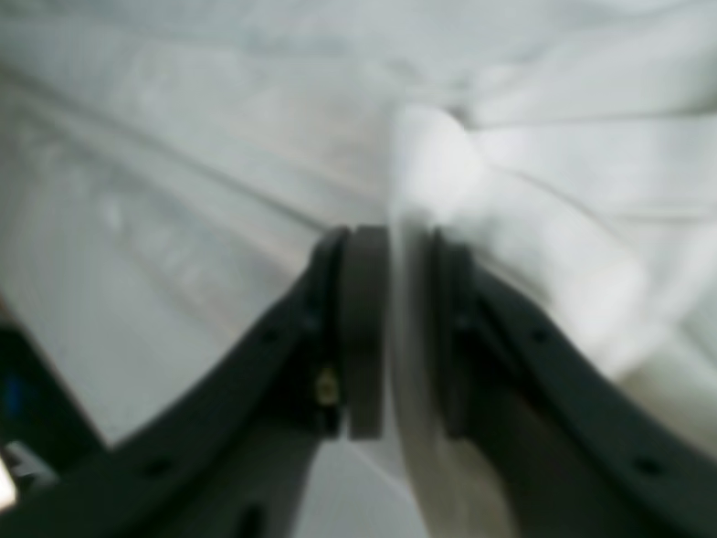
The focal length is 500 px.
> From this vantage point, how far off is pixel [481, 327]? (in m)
Somewhere near 0.086 metres.
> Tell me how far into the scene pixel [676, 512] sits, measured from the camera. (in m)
0.047 metres or so.
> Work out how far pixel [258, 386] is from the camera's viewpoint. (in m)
Looks like 0.073 metres.
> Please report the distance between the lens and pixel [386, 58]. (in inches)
It's about 8.5 inches away.
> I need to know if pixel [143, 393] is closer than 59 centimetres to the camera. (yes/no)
yes
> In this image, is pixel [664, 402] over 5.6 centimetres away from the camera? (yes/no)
yes
